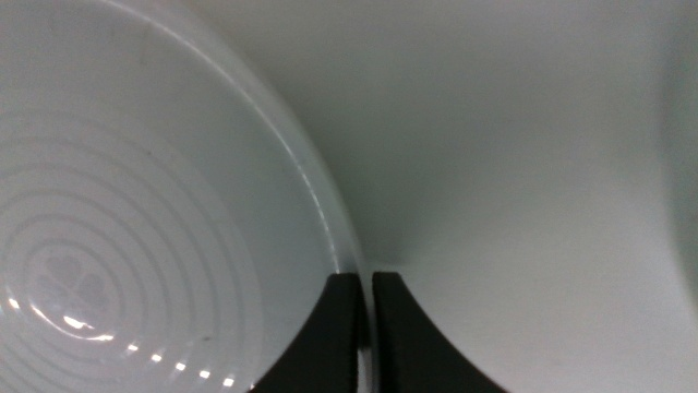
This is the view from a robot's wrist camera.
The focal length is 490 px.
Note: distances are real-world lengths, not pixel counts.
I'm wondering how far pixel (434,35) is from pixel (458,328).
Around 2.7 inches.
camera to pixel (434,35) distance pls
Around 4.1 inches.
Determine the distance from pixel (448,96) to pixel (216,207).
Around 2.3 inches.
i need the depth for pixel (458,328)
Around 4.8 inches.
